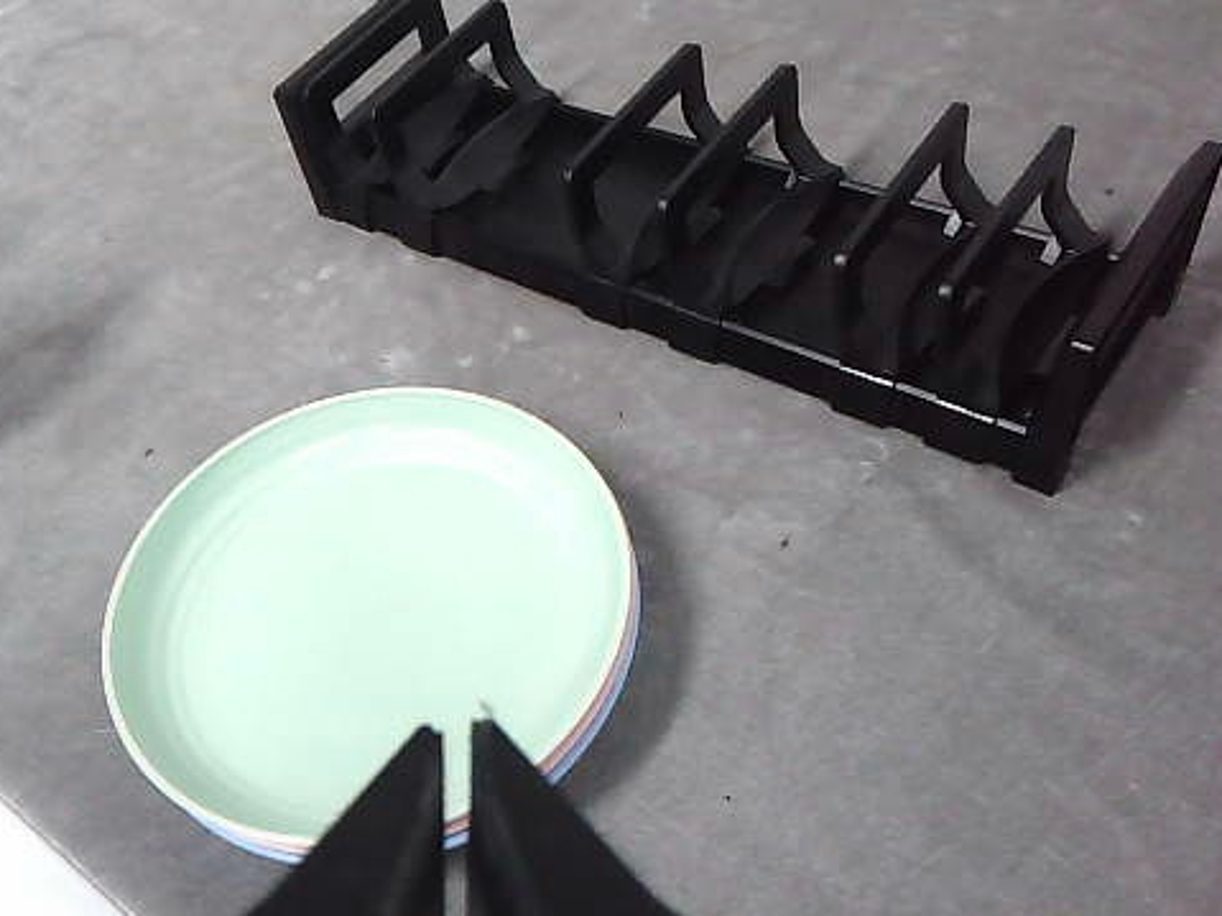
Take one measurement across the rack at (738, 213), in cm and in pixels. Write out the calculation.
Real span: about 40.6 cm
Edges: (288, 137), (1149, 320)
Apparent span = sqrt((1149 - 288)^2 + (320 - 137)^2) = 880 px
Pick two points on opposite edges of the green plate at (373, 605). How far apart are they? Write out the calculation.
Real span: about 20.4 cm
Edges: (102, 651), (639, 593)
Apparent span = sqrt((639 - 102)^2 + (651 - 593)^2) = 540 px
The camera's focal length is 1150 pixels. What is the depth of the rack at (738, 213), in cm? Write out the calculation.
Depth = focal length * real span / apparent span = 1150 * 40.6 / 880 = 53.1 cm
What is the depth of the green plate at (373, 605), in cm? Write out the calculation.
Depth = focal length * real span / apparent span = 1150 * 20.4 / 540 = 43.4 cm
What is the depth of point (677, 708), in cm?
41.5
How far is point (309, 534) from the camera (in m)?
0.483
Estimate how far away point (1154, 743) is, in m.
0.372
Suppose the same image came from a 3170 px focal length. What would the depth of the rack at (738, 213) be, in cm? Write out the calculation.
Depth = focal length * real span / apparent span = 3170 * 40.6 / 880 = 146.3 cm
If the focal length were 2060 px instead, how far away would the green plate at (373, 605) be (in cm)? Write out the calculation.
Depth = focal length * real span / apparent span = 2060 * 20.4 / 540 = 77.8 cm
